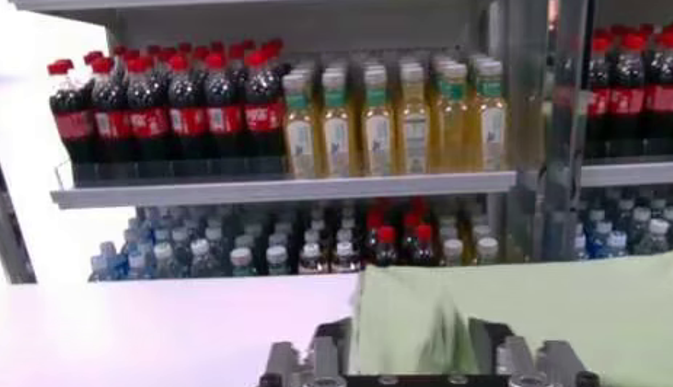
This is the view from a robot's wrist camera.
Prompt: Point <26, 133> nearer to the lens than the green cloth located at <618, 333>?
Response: No.

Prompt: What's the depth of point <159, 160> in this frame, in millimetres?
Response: It's about 958 millimetres away.

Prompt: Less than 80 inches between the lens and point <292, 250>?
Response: Yes.

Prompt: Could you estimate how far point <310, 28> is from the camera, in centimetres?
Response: Maybe 115.3 centimetres.

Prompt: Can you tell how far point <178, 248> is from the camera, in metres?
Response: It's roughly 1.020 metres from the lens.

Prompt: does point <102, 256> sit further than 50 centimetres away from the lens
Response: Yes.

